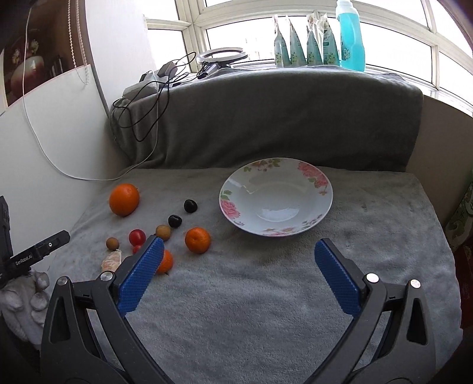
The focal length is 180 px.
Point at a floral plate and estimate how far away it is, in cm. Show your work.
Location: (322, 194)
Endpoints: (218, 197), (333, 197)
Size in the image = 333 - 218 = 115 px
Actual size ~ 18.5 cm
Distance = focal length * actual size / size in the image = 180 * 18.5 / 115 = 29.0 cm
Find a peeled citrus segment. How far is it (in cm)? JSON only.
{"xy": [111, 260], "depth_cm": 23.5}
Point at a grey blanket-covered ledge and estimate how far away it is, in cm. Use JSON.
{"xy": [266, 118], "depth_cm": 35.2}
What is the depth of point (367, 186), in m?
0.290
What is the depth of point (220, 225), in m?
0.301
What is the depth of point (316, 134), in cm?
33.9
